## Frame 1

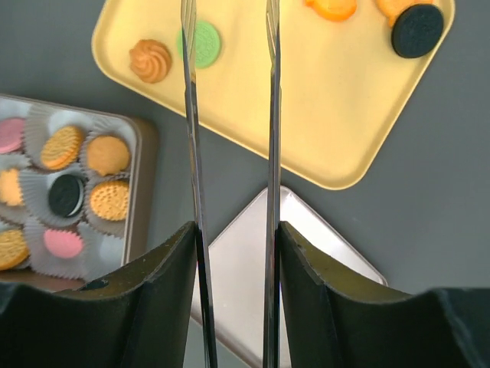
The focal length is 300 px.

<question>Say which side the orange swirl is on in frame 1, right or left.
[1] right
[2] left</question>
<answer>2</answer>
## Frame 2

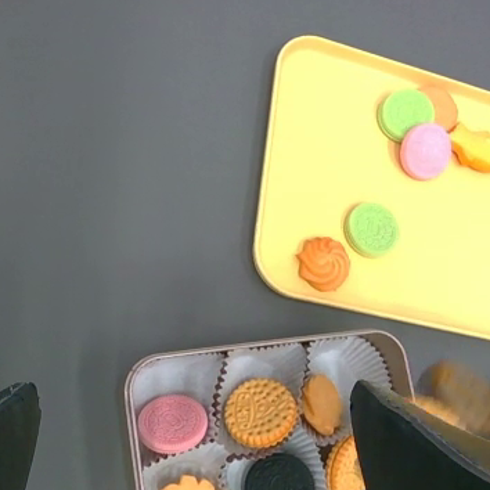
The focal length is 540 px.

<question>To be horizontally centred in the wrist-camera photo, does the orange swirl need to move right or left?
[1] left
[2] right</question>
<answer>1</answer>
